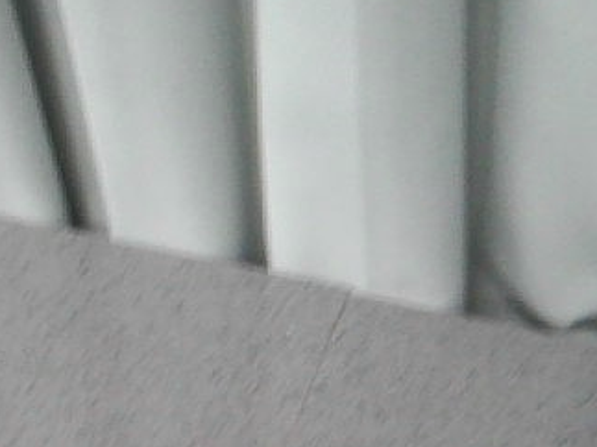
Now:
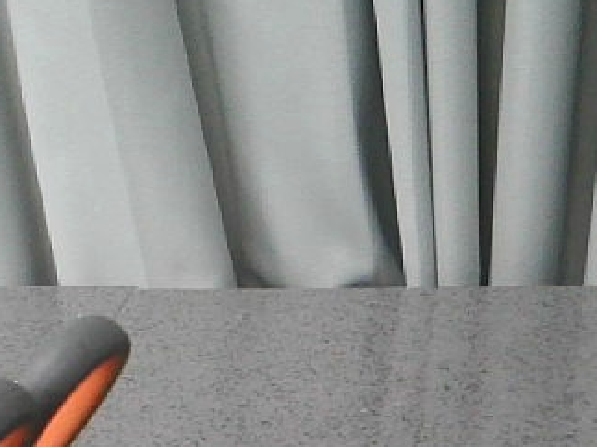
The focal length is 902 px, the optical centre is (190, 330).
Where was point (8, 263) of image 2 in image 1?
[219, 235]
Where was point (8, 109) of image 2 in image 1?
[238, 80]
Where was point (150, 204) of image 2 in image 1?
[386, 222]
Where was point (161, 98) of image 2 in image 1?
[422, 122]
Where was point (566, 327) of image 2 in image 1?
out of view
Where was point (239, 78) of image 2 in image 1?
[522, 90]
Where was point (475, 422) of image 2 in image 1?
out of view
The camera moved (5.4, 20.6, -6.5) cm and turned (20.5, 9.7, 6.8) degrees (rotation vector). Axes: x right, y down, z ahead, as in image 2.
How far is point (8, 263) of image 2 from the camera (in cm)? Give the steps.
Same point in image 1: (219, 235)
Lens distortion: small
Without the rotation = (219, 235) rotated by (-20.5, -9.7, -6.8) degrees = (71, 570)
Disparity in y = 570 - 263 = 307 px
Pixels from centre = 570 - 330 = 240 px
Depth = (focal length · move down - pixels from centre · move ahead) / disparity = (902 · 20.6 - 240 · (-6.5)) / 307 = (18581.2 - (-1560)) / 307 = 20141.2 / 307 = 65.6 cm
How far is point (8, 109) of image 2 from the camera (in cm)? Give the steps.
Same point in image 1: (238, 80)
Lens distortion: small
Without the rotation = (238, 80) rotated by (-20.5, -9.7, -6.8) degrees = (74, 414)
Disparity in y = 414 - 109 = 305 px
Pixels from centre = 414 - 330 = 84 px
Depth = (focal length · move down - pixels from centre · move ahead) / disparity = (902 · 20.6 - 84 · (-6.5)) / 305 = (18581.2 - (-546)) / 305 = 19127.2 / 305 = 62.7 cm
